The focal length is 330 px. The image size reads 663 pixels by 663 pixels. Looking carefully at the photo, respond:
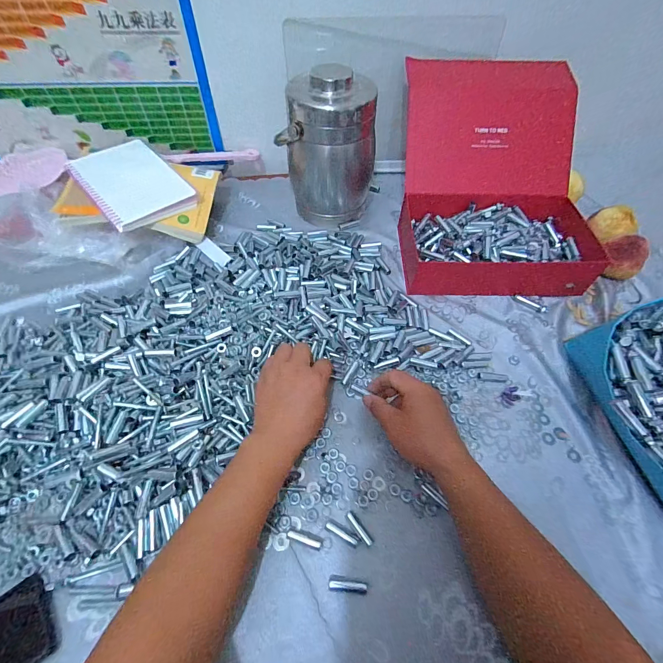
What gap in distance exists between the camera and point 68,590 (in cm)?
33.6

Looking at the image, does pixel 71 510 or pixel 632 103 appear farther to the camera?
pixel 632 103

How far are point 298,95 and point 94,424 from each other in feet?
1.80

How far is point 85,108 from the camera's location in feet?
2.08

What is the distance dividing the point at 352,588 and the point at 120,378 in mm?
376

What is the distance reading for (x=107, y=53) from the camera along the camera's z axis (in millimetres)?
567

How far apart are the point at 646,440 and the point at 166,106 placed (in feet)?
2.99

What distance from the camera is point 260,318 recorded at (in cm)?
47.7

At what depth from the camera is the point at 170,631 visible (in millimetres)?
229

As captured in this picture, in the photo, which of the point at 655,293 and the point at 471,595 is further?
the point at 655,293

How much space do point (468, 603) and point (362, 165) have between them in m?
0.65

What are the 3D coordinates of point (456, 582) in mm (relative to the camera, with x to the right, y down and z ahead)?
(132, 265, 346)

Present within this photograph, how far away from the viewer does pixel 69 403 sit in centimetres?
41.7

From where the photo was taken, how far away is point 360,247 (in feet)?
2.04

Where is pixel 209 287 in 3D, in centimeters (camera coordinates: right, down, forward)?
(-19.2, -7.0, 51.8)

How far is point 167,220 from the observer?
22.95 inches

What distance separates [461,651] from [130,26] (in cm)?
96.5

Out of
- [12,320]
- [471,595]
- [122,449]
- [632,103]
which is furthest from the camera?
[632,103]

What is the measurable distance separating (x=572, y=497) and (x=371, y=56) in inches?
31.89

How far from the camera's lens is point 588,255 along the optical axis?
0.55 meters

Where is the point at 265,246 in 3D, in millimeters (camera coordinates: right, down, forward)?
(-121, -156, 601)

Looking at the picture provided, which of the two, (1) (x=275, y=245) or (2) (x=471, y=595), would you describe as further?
(1) (x=275, y=245)

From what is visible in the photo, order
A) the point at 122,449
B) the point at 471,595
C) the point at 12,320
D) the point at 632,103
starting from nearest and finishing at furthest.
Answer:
the point at 471,595, the point at 122,449, the point at 12,320, the point at 632,103
